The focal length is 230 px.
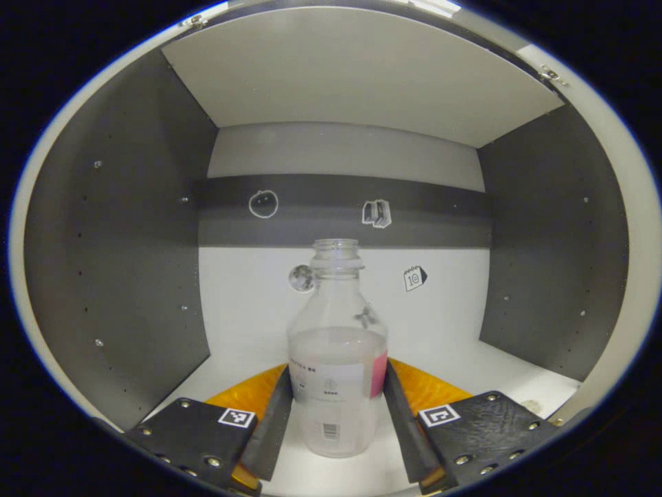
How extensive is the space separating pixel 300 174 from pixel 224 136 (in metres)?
0.164

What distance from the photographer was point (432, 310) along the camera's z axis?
327 millimetres

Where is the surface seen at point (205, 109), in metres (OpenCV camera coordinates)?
(-0.200, -0.254, 0.243)

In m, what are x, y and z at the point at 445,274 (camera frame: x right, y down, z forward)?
(0.190, 0.048, 0.331)

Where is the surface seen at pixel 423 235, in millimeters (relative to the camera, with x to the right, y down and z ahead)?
(145, -23, 325)

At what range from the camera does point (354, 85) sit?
0.747ft

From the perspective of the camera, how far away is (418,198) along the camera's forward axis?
326mm

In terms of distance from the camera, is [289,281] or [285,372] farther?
[289,281]

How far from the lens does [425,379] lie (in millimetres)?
107

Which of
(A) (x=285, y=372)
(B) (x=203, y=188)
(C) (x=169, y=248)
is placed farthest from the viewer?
(B) (x=203, y=188)

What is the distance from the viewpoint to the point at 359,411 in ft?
0.349

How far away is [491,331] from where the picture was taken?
321mm

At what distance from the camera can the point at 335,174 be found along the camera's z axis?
0.313m

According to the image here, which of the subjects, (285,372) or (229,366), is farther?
(229,366)

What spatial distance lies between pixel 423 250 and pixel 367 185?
5.64 inches

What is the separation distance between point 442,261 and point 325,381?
0.298 metres

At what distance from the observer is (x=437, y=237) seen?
1.079ft

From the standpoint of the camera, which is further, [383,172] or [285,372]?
[383,172]

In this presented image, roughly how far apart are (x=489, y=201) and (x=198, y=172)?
20.31 inches

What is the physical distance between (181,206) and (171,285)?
0.113 meters

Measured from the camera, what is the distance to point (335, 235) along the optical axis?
311 millimetres

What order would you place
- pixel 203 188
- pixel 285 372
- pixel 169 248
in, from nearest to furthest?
pixel 285 372 → pixel 169 248 → pixel 203 188

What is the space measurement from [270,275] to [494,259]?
0.401 m
